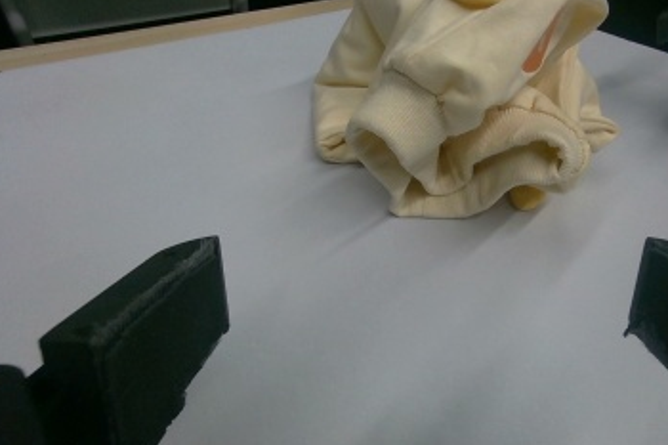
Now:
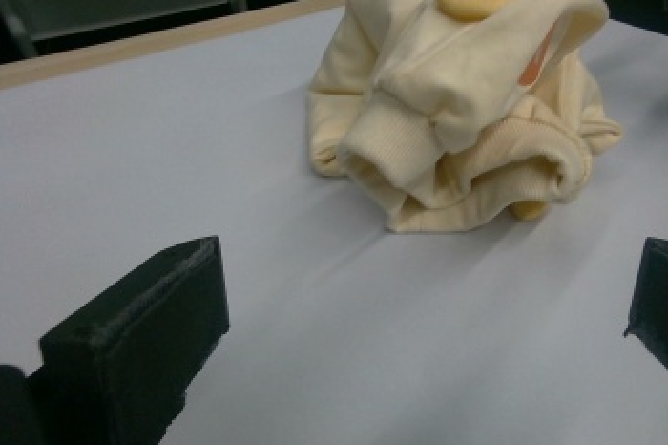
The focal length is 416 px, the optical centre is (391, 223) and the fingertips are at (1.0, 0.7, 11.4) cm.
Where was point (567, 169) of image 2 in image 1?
[567, 153]
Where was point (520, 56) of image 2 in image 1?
[525, 40]
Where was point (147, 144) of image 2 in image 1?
[152, 128]
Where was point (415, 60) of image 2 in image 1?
[425, 41]
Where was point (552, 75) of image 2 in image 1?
[553, 69]
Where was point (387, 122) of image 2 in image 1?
[397, 100]
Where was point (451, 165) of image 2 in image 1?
[453, 152]
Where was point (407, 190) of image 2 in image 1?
[412, 171]
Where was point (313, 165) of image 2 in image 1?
[319, 150]
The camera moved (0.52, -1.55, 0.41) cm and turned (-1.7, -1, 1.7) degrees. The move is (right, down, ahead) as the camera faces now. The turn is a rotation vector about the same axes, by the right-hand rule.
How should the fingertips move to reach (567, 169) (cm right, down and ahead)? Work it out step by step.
Same point in image 1: (567, 153)
Lens distortion: small
Corrected for the turn = (567, 153) rotated by (1.7, 1, -1.7) degrees = (574, 134)
Parallax in y = 134 - 169 = -35 px
Pixels from centre = 134 - 223 = -89 px
Depth = (focal length * move down - pixels from centre * move ahead) / parallax = (416 * (-1.55) - (-89) * 0.41) / (-35) = (-644.8 - (-36.49)) / (-35) = -608.31 / (-35) = 17.4 cm
Right of the camera = (x - centre x) * depth / focal length = (567 - 391) * 17.4 / 416 = 7.4 cm
Down from the camera = (y - centre y) * depth / focal length = (169 - 223) * 17.4 / 416 = -2.3 cm
From the fingertips = (right, down, depth) - fingertips = (7.4, -2.3, 17.4) - (1.0, 0.7, 11.4) = (6.4, -3.0, 6.0) cm
Between the fingers? no
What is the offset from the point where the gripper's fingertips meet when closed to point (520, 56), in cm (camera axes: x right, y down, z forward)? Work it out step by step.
Same point in image 1: (525, 40)
Lens distortion: small
Corrected for the turn = (525, 40) rotated by (1.7, 1, -1.7) degrees = (529, 20)
Parallax in y = 20 - 56 = -36 px
Pixels from centre = 20 - 223 = -203 px
Depth = (focal length * move down - pixels from centre * move ahead) / parallax = (416 * (-1.55) - (-203) * 0.41) / (-36) = (-644.8 - (-83.23)) / (-36) = -561.57 / (-36) = 15.6 cm
Right of the camera = (x - centre x) * depth / focal length = (520 - 391) * 15.6 / 416 = 4.8 cm
Down from the camera = (y - centre y) * depth / focal length = (56 - 223) * 15.6 / 416 = -6.3 cm
From the fingertips = (right, down, depth) - fingertips = (4.8, -6.3, 15.6) - (1.0, 0.7, 11.4) = (3.8, -7.0, 4.2) cm
Between the fingers? no
